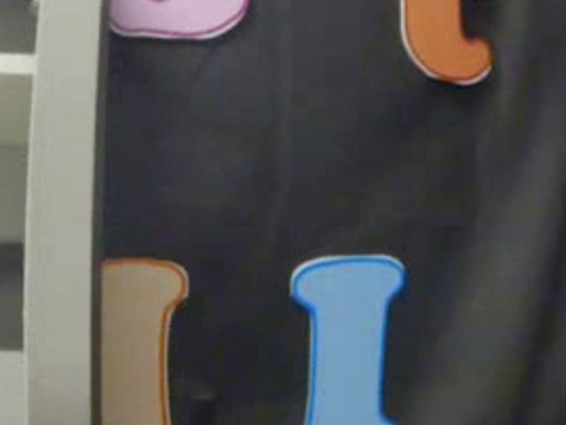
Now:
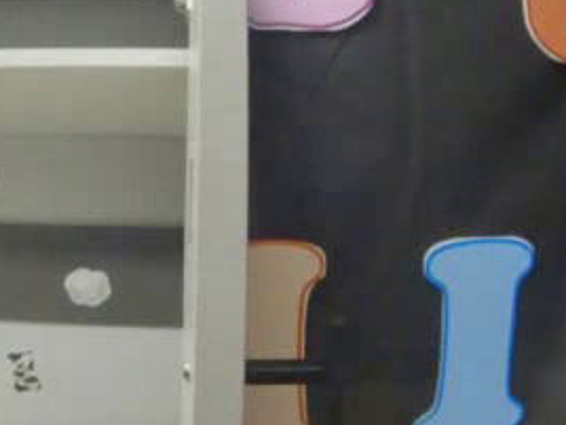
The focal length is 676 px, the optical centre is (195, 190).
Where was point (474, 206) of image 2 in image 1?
[343, 223]
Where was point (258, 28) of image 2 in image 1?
[121, 32]
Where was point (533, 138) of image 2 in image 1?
[404, 155]
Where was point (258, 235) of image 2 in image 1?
[114, 250]
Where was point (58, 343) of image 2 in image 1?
out of view
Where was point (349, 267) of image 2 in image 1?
[213, 287]
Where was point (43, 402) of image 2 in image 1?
out of view
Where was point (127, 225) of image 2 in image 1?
out of view
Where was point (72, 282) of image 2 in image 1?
out of view
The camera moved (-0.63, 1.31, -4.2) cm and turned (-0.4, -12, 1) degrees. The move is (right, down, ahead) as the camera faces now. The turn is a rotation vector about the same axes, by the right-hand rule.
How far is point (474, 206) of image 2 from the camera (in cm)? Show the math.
Same point in image 1: (343, 223)
Lens distortion: too large to triangulate
Estimated depth: about 76.7 cm
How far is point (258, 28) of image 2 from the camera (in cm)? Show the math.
Same point in image 1: (121, 32)
Lens distortion: too large to triangulate
Estimated depth: about 79.4 cm
